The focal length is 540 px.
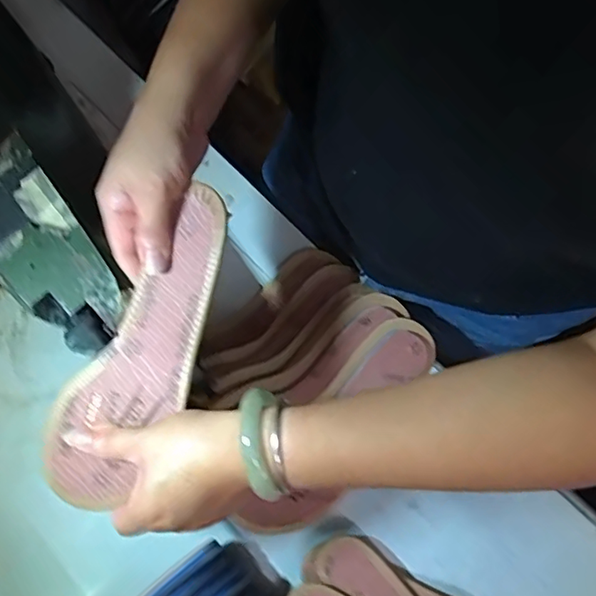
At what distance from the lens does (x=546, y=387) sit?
0.948 ft

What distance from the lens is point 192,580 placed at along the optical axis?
1.440 ft

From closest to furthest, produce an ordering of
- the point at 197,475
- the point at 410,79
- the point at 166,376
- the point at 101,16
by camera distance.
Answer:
the point at 197,475
the point at 166,376
the point at 410,79
the point at 101,16

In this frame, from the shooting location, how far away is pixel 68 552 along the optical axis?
1.728 ft

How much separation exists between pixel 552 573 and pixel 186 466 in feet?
1.347

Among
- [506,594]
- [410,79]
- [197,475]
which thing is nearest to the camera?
[197,475]

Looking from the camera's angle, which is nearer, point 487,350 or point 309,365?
point 309,365

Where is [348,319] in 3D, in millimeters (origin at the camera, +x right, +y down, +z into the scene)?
(51, 22, 547)

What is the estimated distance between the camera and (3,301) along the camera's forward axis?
579mm

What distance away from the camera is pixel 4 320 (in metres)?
0.571

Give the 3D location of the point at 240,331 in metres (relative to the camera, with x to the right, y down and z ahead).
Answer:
(-0.059, 0.035, 0.551)

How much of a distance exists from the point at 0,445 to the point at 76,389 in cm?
23.4

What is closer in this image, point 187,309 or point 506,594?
point 187,309

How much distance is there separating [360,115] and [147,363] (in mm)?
255

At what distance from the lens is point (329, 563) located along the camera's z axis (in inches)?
19.50

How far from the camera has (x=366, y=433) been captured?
31.2cm

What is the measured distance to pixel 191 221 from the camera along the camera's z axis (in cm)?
37.5

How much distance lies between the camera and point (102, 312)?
1.281ft

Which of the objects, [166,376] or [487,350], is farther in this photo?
[487,350]

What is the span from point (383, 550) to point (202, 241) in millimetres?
364

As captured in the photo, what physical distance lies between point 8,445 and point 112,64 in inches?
19.85

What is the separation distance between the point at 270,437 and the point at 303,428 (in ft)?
0.072

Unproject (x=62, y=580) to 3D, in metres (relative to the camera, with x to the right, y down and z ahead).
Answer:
(-0.226, 0.271, 0.515)
